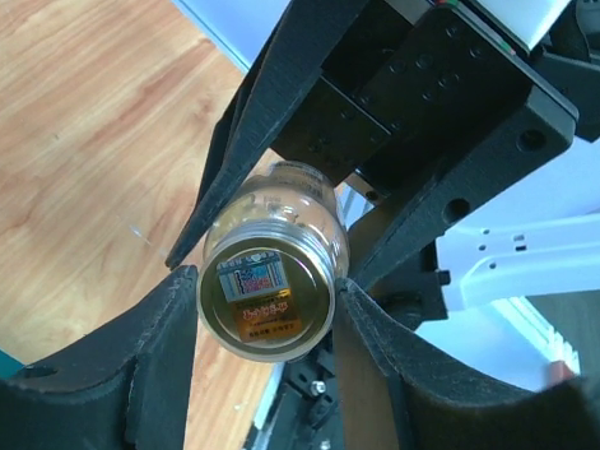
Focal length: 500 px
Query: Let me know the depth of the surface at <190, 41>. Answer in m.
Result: 0.585 m
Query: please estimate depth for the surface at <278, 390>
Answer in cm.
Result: 46.0 cm
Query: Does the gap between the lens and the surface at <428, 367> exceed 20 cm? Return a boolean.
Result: false
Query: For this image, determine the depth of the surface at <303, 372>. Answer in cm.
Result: 7.7 cm
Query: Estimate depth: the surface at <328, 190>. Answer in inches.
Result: 7.6 in
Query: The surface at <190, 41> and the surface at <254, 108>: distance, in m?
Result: 0.470 m
